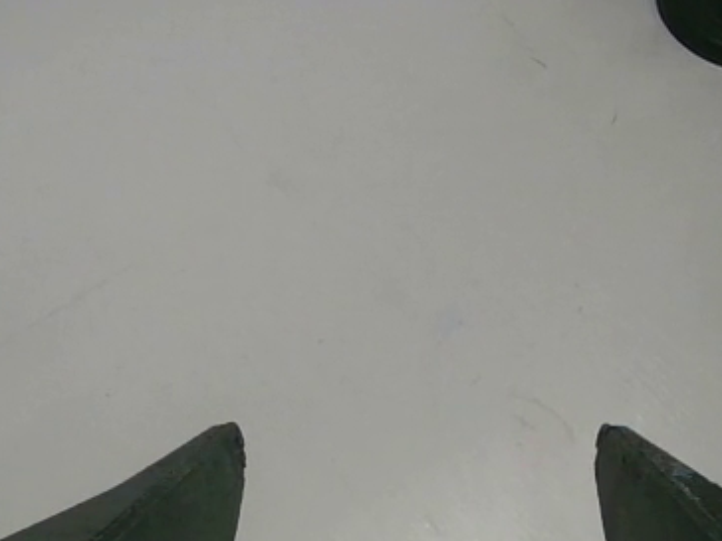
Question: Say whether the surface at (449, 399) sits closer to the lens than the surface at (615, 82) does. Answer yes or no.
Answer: yes

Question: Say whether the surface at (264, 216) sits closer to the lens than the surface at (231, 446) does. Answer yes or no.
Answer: no

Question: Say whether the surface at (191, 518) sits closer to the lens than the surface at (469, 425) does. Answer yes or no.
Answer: yes

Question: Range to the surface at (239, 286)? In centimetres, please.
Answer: about 45.3 cm

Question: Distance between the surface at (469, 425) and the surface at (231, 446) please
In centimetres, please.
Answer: about 29.9 cm

